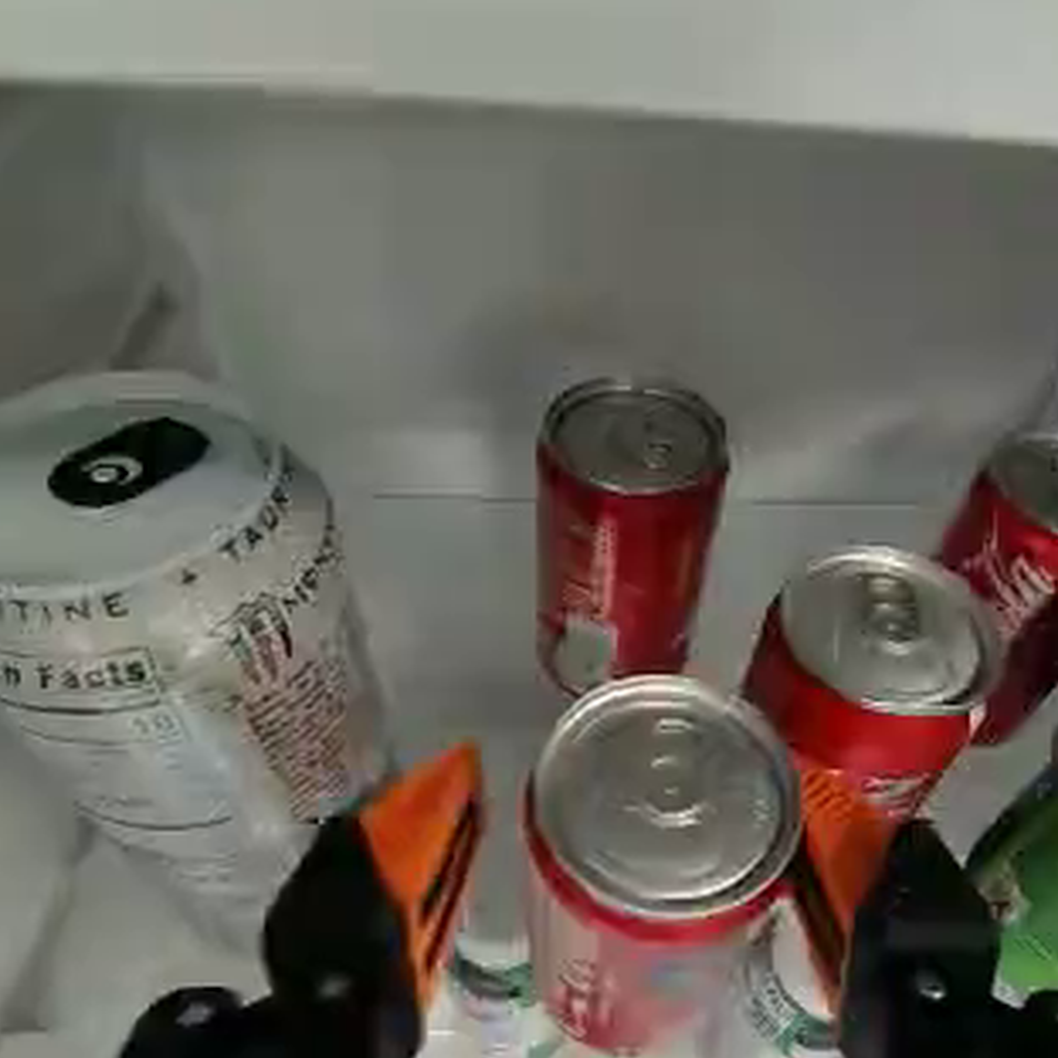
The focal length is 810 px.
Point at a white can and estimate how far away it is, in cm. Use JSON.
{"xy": [127, 554], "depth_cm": 12.2}
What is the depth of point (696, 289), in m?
0.328
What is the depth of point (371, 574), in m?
0.353
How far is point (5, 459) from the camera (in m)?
0.129
